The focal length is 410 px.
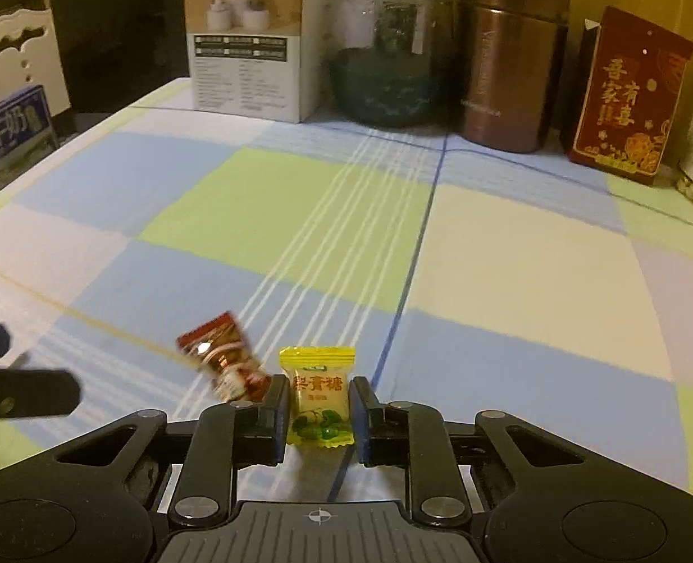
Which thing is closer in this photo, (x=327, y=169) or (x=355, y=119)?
(x=327, y=169)

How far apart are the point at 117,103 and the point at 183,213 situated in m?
0.60

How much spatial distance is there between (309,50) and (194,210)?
0.21m

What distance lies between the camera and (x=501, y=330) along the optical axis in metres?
0.22

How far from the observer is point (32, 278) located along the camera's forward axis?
0.22 m

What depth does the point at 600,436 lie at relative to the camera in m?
0.17

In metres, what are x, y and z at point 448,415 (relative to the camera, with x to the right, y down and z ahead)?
(0.046, 0.059, 0.179)

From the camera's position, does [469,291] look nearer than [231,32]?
Yes

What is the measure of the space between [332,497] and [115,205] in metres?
0.27

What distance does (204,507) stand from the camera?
55 mm

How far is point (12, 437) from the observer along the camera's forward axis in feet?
0.47

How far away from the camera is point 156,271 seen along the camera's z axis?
9.30 inches

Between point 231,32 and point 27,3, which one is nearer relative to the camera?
point 231,32

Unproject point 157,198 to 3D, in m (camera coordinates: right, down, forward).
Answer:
(-0.144, -0.065, 0.296)

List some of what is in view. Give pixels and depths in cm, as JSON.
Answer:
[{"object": "checked tablecloth", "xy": [517, 262], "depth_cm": 26.1}, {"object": "copper-brown metal canister", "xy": [511, 55], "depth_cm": 33.3}, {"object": "small yellow plastic-wrapped candy", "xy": [319, 396], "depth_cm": 13.8}]

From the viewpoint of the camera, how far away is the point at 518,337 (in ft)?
0.70

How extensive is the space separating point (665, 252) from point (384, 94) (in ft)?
0.98

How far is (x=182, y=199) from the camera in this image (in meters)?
0.29
